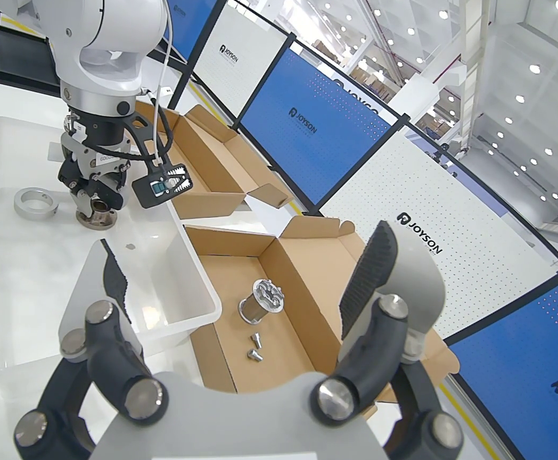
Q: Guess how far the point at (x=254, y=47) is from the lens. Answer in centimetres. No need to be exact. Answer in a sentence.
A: The range from the camera to the point at (x=254, y=47) is 326 centimetres.
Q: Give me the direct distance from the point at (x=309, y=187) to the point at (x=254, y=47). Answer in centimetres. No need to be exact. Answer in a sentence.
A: As the crow flies, the point at (x=309, y=187) to the point at (x=254, y=47) is 225 centimetres.
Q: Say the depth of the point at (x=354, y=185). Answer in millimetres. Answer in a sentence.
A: From the viewpoint of this photo, the point at (x=354, y=185) is 2292 millimetres away.
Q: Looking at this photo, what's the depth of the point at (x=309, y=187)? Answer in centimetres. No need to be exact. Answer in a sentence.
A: The z-distance from the camera to the point at (x=309, y=187) is 270 centimetres.
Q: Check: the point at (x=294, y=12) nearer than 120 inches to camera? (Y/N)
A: N
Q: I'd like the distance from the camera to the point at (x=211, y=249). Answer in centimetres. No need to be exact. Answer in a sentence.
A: The depth of the point at (x=211, y=249) is 43 centimetres.
